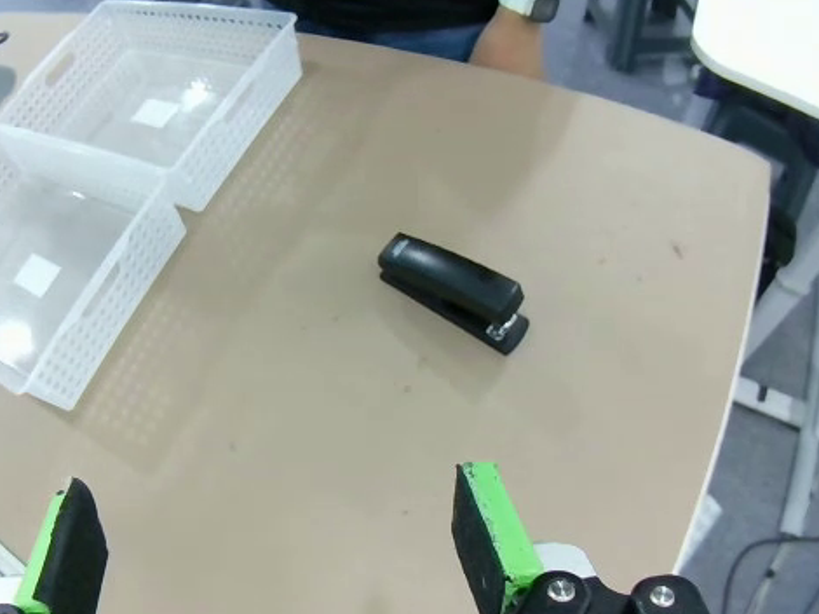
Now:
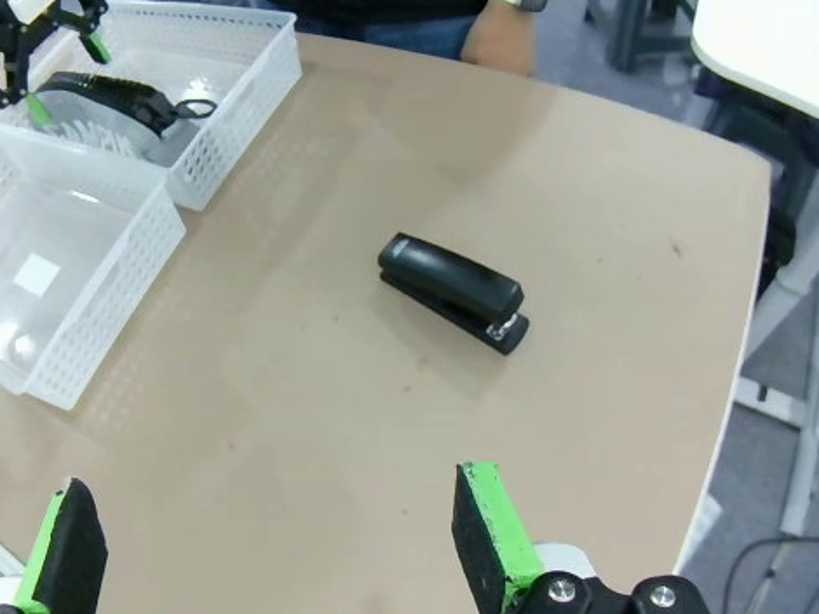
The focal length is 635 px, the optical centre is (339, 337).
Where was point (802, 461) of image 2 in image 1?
[802, 461]
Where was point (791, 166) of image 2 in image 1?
[792, 166]
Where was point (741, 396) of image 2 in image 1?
[741, 396]
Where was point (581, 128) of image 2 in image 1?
[581, 128]
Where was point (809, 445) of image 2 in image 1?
[809, 445]
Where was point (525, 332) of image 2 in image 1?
[525, 332]
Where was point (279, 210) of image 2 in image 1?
[280, 210]
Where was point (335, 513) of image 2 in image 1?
[335, 513]
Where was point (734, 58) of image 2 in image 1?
[735, 58]
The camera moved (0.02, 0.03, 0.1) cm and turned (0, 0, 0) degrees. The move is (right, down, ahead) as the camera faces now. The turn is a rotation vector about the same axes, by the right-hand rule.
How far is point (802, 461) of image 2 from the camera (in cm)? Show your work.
In image 1: (802, 461)
Lens distortion: too large to triangulate
Depth by eye ~ 113.1 cm
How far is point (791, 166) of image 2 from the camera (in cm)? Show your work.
In image 1: (792, 166)
Lens distortion: too large to triangulate
Depth by eye ~ 106.9 cm
